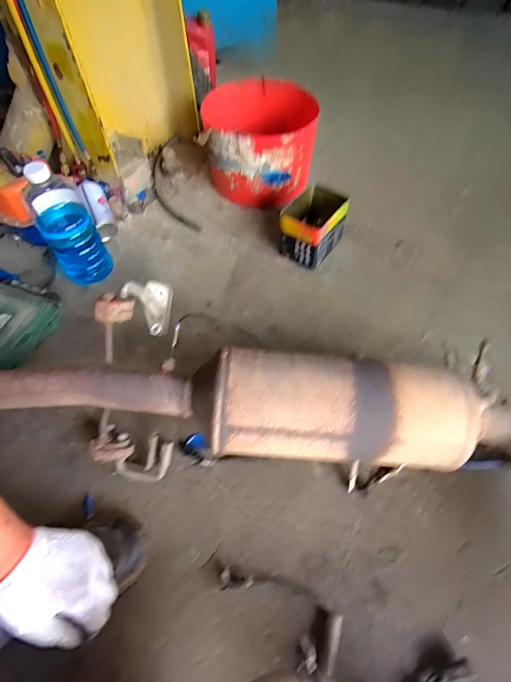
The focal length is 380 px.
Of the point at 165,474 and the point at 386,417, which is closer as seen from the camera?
the point at 386,417

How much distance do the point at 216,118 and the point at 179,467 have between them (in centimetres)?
76.5

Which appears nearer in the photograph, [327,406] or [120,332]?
[327,406]

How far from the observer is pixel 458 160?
1.131 m

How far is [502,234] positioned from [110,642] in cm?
103.4

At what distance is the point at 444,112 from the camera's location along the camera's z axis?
108.9 centimetres

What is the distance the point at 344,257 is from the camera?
33.54 inches

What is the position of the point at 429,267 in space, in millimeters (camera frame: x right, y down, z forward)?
(383, -162, 834)

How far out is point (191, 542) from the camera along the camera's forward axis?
55.3 centimetres

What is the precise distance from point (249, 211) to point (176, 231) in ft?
0.608

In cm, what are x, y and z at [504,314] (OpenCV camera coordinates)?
(50.6, -5.3, 77.1)

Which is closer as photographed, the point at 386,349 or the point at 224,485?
the point at 224,485

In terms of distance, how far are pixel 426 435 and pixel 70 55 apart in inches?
30.58

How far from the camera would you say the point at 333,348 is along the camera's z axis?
0.725m

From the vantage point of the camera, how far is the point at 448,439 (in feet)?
1.592

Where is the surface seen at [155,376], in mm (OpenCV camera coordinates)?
(-140, 50, 531)

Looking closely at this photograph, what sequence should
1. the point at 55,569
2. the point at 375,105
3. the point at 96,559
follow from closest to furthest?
the point at 55,569
the point at 96,559
the point at 375,105

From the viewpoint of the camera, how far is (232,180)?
884 mm

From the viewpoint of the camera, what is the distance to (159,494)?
1.949 ft

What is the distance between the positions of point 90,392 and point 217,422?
7.53 inches

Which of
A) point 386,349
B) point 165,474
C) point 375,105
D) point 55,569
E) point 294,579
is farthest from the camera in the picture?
point 375,105

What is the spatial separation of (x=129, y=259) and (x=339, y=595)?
737 mm

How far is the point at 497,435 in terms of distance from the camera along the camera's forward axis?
54.5 cm
